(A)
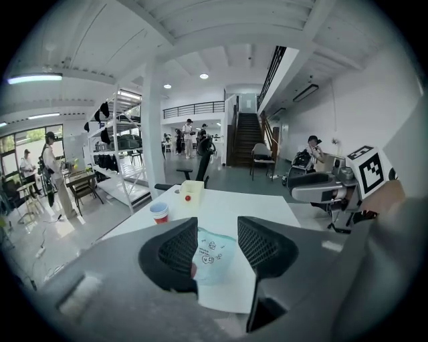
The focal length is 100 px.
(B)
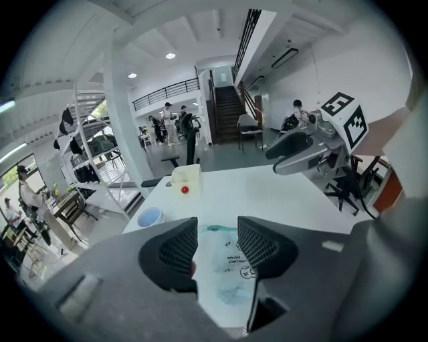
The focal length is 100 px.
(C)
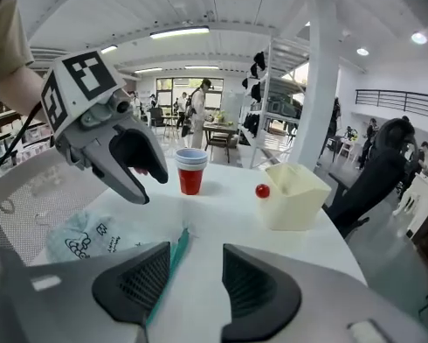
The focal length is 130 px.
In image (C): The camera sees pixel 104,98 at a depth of 0.1 m.
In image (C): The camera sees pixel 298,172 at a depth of 0.3 m.
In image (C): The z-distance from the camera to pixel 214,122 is 2.7 m.
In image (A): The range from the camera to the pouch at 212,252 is 0.3 m.
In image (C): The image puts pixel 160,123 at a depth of 4.2 m.
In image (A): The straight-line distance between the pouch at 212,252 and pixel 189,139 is 4.0 m.
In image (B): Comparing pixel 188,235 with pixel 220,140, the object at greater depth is pixel 220,140.
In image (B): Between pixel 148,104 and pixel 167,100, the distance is 0.8 m.
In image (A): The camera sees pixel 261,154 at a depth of 2.1 m.
